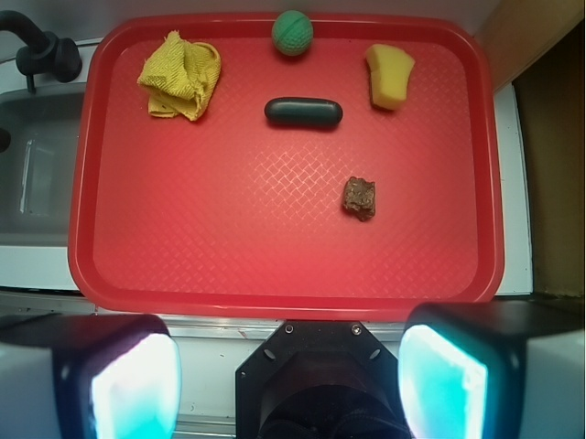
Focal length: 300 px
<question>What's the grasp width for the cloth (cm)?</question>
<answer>6.6 centimeters</answer>
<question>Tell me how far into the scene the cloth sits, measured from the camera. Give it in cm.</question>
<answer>27.1 centimeters</answer>
